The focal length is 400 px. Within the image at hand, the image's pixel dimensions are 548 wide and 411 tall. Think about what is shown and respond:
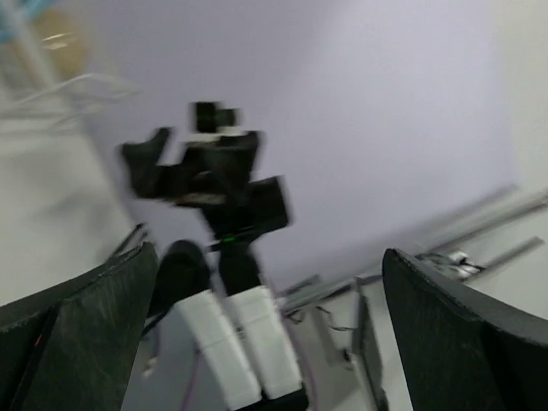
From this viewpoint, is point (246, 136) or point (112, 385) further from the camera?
point (246, 136)

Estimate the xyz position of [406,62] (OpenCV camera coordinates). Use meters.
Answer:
(0.281, -0.304, 0.833)

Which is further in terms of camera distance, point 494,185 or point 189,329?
point 494,185

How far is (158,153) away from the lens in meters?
0.470

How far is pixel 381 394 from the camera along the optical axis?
899 mm

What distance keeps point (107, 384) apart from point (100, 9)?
2.642ft

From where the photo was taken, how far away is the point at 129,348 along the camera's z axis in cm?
12.5

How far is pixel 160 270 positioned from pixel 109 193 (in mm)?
275

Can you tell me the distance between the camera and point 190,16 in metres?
0.763

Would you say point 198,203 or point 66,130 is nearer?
point 198,203

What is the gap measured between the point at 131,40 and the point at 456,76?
2.224 feet

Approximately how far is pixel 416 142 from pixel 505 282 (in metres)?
0.495

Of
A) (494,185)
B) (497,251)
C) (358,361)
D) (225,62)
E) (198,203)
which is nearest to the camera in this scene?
(198,203)

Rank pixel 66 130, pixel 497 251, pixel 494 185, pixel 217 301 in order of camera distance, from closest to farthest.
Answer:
pixel 217 301, pixel 66 130, pixel 494 185, pixel 497 251

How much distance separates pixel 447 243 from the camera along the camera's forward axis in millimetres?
882

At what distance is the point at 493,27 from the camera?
0.841 meters

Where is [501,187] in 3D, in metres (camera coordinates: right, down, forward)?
(0.549, -0.044, 0.937)

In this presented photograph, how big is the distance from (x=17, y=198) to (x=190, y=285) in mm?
230

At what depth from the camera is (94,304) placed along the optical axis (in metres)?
0.102

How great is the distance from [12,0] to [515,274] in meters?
1.184

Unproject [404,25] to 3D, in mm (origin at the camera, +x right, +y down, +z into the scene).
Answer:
(271, -374, 815)

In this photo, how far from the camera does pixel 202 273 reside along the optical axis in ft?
1.785

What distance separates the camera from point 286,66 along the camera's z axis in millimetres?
806
